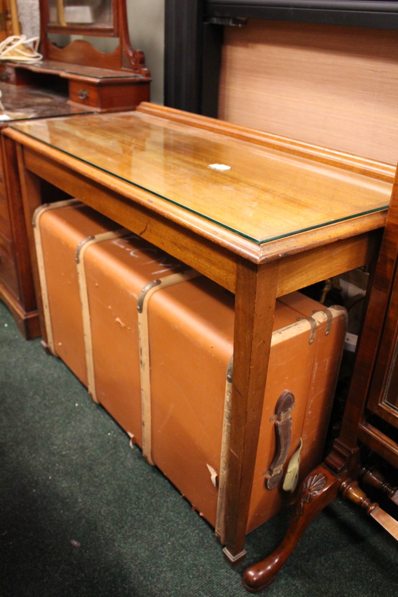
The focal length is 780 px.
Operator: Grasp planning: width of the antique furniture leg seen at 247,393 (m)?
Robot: approx. 0.056 meters
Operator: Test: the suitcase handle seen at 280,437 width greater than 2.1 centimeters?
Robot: yes
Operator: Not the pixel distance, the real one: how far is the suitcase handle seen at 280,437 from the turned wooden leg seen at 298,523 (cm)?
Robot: approx. 20.1 centimeters
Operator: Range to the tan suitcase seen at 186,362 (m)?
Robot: approx. 1.706 meters
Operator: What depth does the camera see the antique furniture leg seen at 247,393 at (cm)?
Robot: approx. 152.3 centimeters
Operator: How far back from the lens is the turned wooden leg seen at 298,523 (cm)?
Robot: approx. 170.9 centimeters
